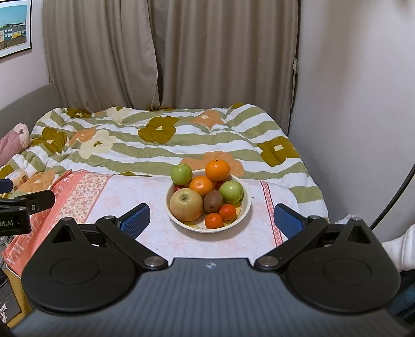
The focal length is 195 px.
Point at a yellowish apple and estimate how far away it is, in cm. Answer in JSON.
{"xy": [186, 204], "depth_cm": 38.4}
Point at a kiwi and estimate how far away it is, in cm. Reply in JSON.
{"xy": [212, 201], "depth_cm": 39.6}
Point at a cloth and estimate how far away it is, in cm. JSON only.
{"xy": [129, 191], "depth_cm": 48.5}
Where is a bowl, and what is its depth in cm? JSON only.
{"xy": [247, 204], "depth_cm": 41.9}
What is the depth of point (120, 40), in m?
1.10
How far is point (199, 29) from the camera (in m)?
1.13
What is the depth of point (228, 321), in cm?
3.4
